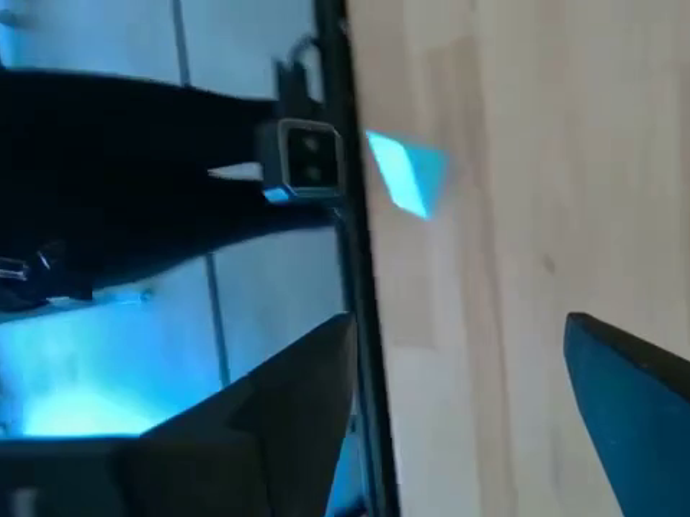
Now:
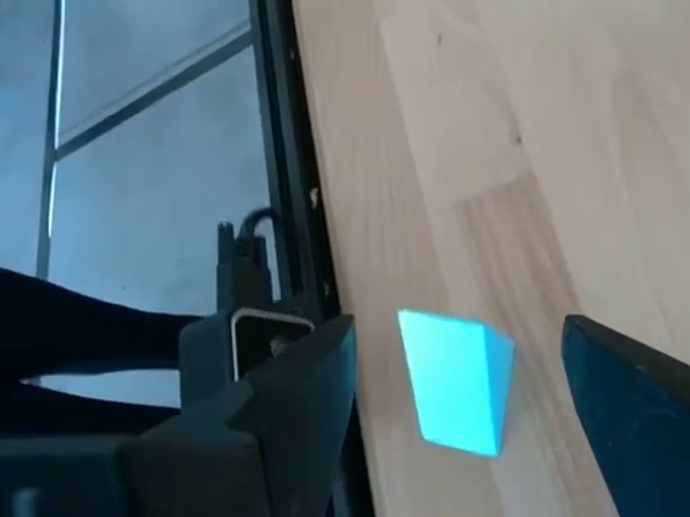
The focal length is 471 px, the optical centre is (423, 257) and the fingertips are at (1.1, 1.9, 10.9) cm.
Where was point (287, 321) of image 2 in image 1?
[320, 130]
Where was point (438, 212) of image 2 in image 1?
[416, 57]
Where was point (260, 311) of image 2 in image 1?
[303, 121]
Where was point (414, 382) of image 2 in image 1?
[385, 178]
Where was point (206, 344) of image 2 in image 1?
[272, 142]
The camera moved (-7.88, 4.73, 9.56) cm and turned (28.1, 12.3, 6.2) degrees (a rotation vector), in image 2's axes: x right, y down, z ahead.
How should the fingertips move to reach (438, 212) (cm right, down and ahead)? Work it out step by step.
Same point in image 1: (416, 57)
Lens distortion: small
Without the rotation = (416, 57) rotated by (-28.1, -12.3, -6.2) degrees = (307, 305)
Parallax in x = 307 − 438 = -131 px
Pixels from centre = 307 − 423 = -116 px
Depth = (focal length × move right − pixels from centre × move ahead) / parallax = (471 × (-7.88) − (-116) × 9.56) / (-131) = (-3711.48 − (-1108.96)) / (-131) = -2602.52 / (-131) = 19.9 cm
Right of the camera = (x − centre x) × depth / focal length = (438 − 423) × 19.9 / 471 = 0.6 cm
Down from the camera = (y − centre y) × depth / focal length = (212 − 257) × 19.9 / 471 = -1.9 cm
From the fingertips = (right, down, depth) − fingertips = (0.6, -1.9, 19.9) − (1.1, 1.9, 10.9) = (-0.5, -3.8, 9.0) cm
Between the fingers? no
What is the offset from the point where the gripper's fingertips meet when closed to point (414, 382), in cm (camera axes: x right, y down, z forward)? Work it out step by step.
Same point in image 1: (385, 178)
Lens distortion: small
Without the rotation = (385, 178) rotated by (-28.1, -12.3, -6.2) degrees = (278, 429)
Parallax in x = 278 − 414 = -136 px
Pixels from centre = 278 − 423 = -145 px
Depth = (focal length × move right − pixels from centre × move ahead) / parallax = (471 × (-7.88) − (-145) × 9.56) / (-136) = (-3711.48 − (-1386.2)) / (-136) = -2325.28 / (-136) = 17.1 cm
Right of the camera = (x − centre x) × depth / focal length = (414 − 423) × 17.1 / 471 = -0.3 cm
Down from the camera = (y − centre y) × depth / focal length = (382 − 257) × 17.1 / 471 = 4.5 cm
From the fingertips = (right, down, depth) − fingertips = (-0.3, 4.5, 17.1) − (1.1, 1.9, 10.9) = (-1.4, 2.6, 6.2) cm
Between the fingers? no
